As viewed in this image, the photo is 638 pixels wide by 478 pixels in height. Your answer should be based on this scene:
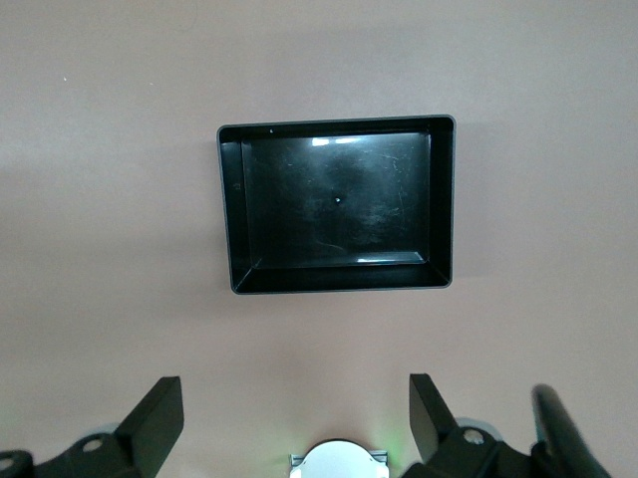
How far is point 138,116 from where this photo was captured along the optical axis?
2.030 ft

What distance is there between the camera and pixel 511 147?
607mm

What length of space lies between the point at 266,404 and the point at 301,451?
0.120 meters

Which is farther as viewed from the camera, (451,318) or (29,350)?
(29,350)

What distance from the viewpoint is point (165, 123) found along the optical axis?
0.620 meters

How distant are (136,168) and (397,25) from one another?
1.552ft

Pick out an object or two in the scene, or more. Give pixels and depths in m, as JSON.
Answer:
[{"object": "box", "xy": [339, 278], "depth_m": 0.604}]

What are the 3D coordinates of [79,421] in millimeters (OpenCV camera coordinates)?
(-474, 355, 747)

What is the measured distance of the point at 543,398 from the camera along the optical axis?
0.600ft

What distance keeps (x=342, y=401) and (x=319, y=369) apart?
0.254 feet

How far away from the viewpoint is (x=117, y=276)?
67.9 centimetres

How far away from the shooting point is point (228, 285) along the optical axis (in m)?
0.677

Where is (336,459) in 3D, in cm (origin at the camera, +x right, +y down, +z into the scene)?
(2.7, 39.7, 69.3)

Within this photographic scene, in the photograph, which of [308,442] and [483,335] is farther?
[308,442]

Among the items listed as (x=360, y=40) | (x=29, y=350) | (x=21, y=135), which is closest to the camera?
(x=360, y=40)

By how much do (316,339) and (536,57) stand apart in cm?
57.5

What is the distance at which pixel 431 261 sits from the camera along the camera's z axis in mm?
629

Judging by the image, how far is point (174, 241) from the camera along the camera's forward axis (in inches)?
26.09
